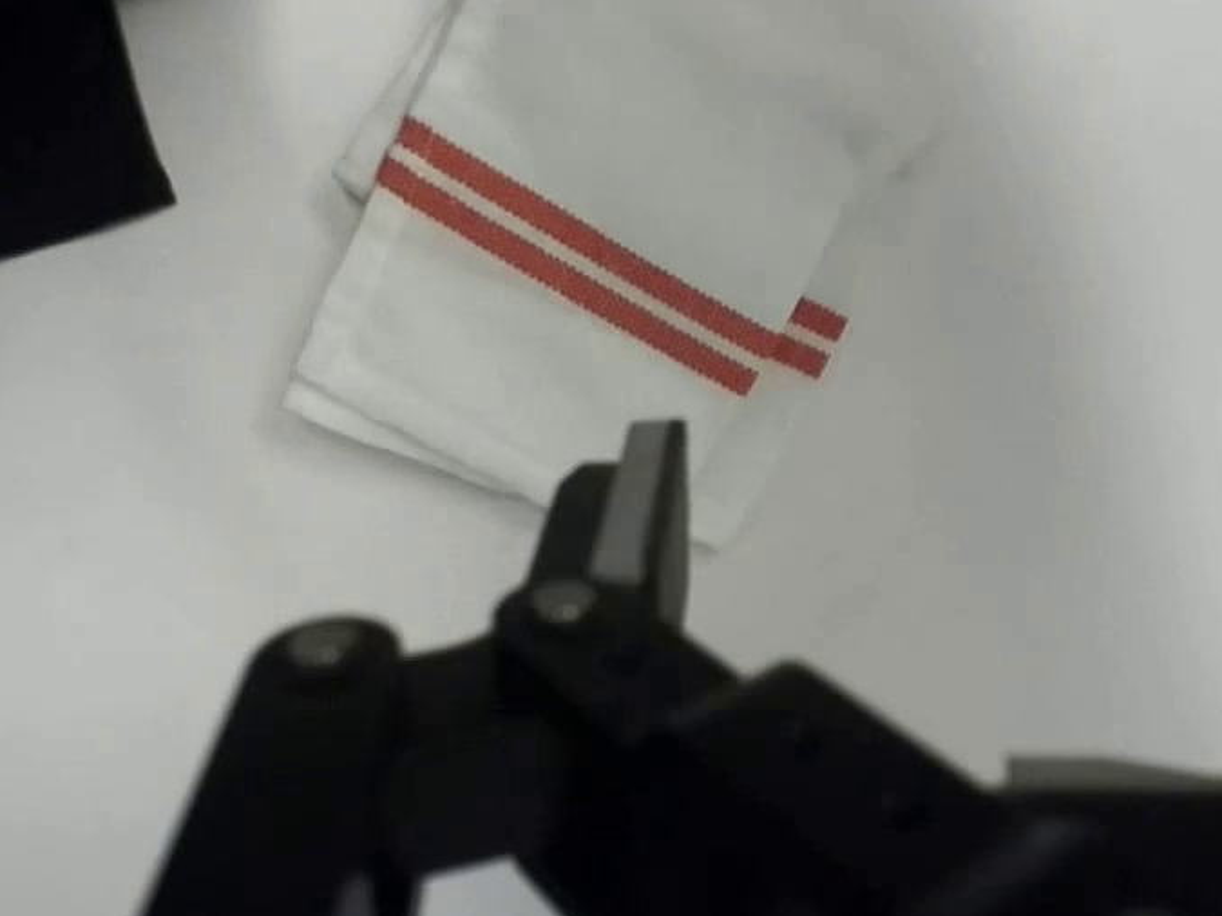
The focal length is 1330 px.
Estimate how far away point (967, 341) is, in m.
0.479
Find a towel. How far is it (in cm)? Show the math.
Position in the image: (614, 194)
Endpoints: (389, 114), (830, 361)
Span in the image = √((830 - 389)² + (361 - 114)²) = 505 px
Actual span ≈ 17.0 cm
Depth = focal length × actual span / span in the image = 1330 × 17.0 / 505 = 44.8 cm
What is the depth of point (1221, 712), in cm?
50.7
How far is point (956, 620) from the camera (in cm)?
48.7
